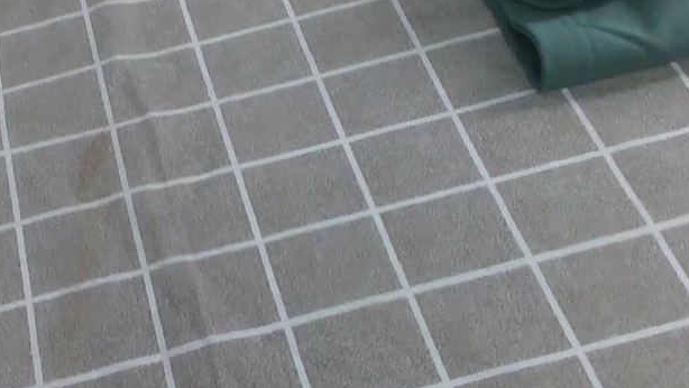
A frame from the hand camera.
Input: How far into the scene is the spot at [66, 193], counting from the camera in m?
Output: 0.420 m
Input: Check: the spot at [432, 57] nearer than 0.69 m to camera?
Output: Yep
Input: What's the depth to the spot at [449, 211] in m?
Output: 0.412 m
